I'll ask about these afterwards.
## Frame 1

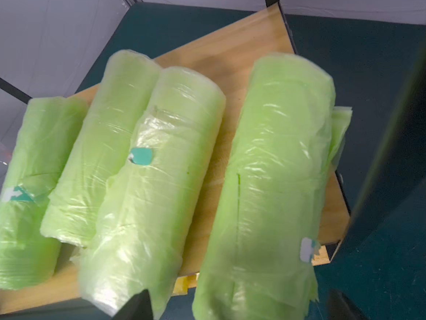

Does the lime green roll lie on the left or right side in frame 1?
Left
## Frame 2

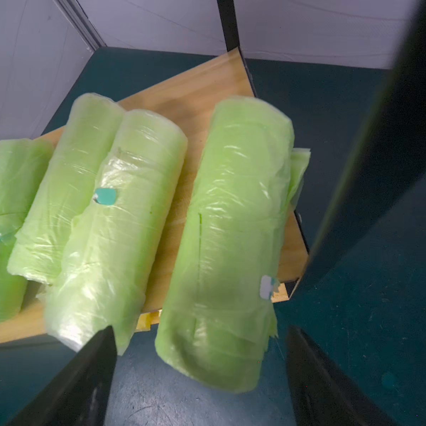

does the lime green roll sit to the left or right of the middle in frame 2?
Left
